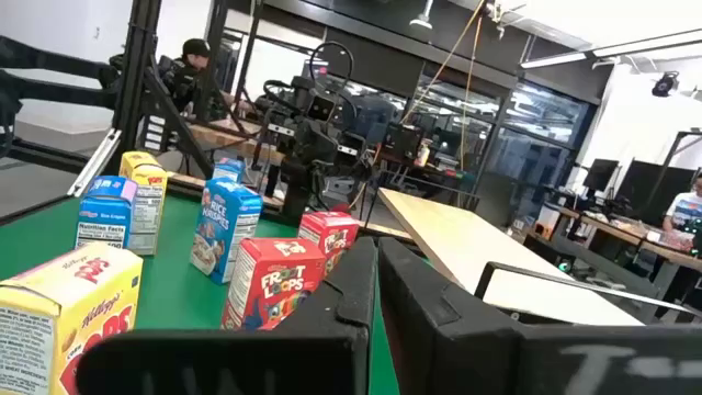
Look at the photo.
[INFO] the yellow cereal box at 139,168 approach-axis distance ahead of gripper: 0.34 m
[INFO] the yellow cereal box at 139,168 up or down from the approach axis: down
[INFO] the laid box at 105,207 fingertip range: 0.34 m
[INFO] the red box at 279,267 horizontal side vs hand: left
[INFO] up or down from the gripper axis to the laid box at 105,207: down
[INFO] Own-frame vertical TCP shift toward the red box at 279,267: down
